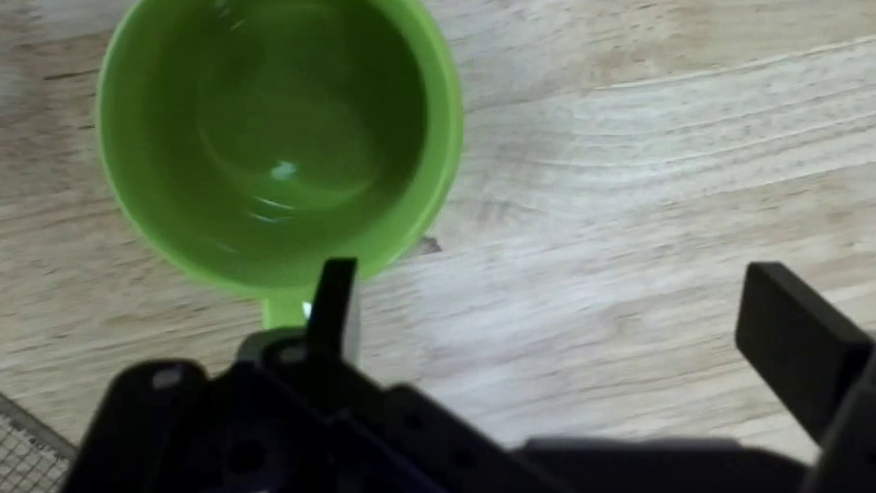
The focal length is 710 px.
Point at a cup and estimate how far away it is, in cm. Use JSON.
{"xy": [281, 120], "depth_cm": 25.3}
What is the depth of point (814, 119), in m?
0.285
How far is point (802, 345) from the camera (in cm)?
13.5
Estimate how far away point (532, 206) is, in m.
0.278
